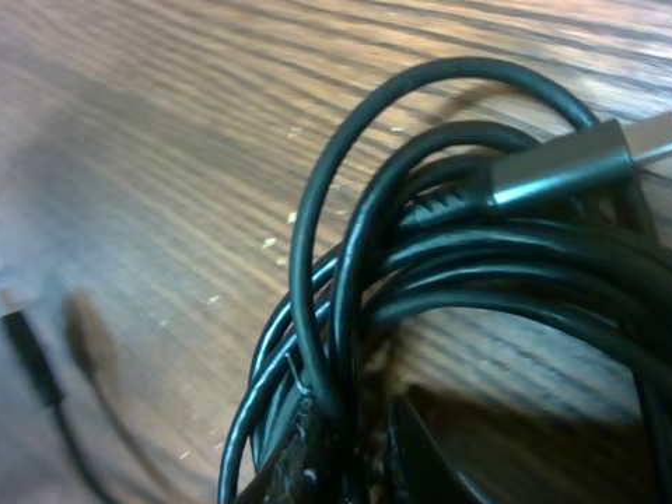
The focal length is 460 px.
**Is it the point at (242, 223) or the point at (81, 174) that's farther from the camera?**
point at (81, 174)

**Of the point at (431, 156) and the point at (11, 385), which is a longer way from the camera?**
point at (11, 385)

**How far away does the point at (507, 45) sit from the point where this was shot? I need it in centimetres. Roughly is fine. Digits only.**
9

**What's the range from the camera to the point at (529, 49)? I need it in centimetres. Roughly is fine. Digits only.**
9

**Depth estimate for the point at (451, 394), please. I need it in centimetres. Roughly is fine. Digits only.**
10

**What's the 3D distance the point at (431, 156) to the point at (242, 223)? I need it in centimetres. Roughly is fine. Digits only.**
6

